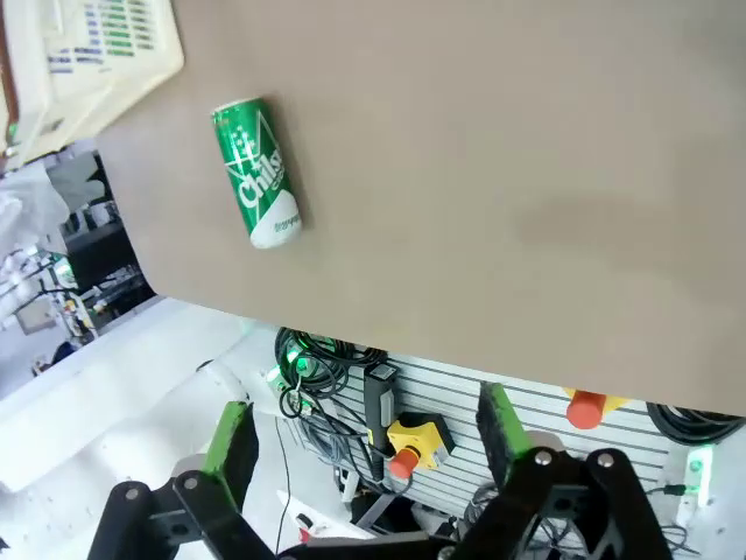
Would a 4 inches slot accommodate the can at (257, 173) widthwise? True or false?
true
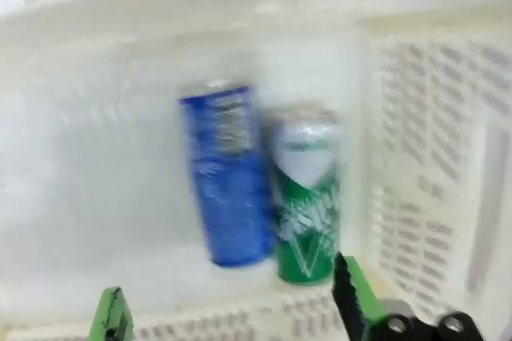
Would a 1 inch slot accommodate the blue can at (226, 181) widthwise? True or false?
false
